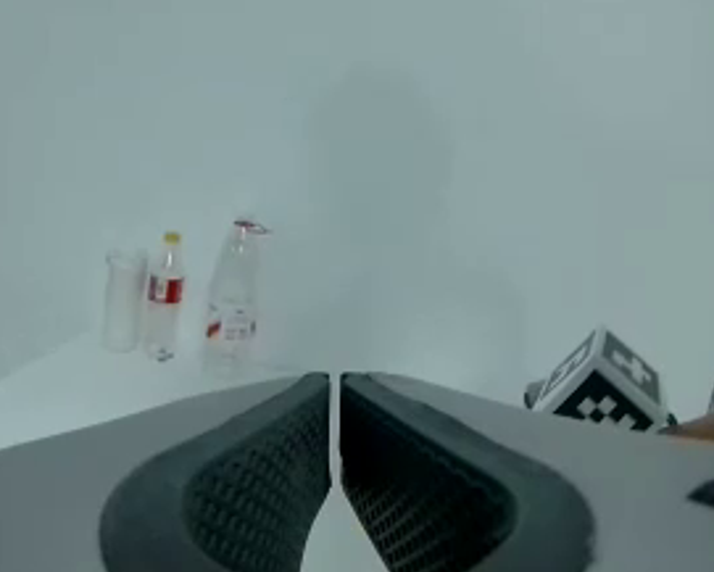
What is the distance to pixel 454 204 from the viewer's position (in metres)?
0.760

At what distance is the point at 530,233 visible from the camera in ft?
2.588

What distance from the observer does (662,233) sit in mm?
824

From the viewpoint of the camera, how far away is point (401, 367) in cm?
82.4

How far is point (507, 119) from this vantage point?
732 mm

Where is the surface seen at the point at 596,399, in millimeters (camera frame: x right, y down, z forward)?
(151, 78, 240)

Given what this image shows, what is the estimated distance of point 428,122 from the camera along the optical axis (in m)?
0.719

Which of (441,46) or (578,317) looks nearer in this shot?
(441,46)

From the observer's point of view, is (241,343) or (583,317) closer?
(241,343)

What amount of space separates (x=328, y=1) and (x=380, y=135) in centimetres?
29.8

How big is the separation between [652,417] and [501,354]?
24.81 inches

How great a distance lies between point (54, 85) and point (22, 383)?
59.3 cm

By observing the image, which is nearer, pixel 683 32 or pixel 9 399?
pixel 9 399

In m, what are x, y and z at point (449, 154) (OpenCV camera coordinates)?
(0.184, -0.251, 0.737)

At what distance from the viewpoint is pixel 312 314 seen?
787 millimetres

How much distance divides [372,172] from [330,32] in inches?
11.52

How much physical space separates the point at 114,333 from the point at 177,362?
0.137 meters

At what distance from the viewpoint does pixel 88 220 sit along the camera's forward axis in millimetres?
695

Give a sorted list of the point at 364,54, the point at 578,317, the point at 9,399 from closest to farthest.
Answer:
the point at 9,399, the point at 364,54, the point at 578,317

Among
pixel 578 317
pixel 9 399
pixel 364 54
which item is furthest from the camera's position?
pixel 578 317

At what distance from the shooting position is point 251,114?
684mm

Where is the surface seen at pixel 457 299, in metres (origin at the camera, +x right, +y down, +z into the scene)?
(0.200, 0.030, 0.804)

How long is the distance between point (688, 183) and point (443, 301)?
2.271 ft
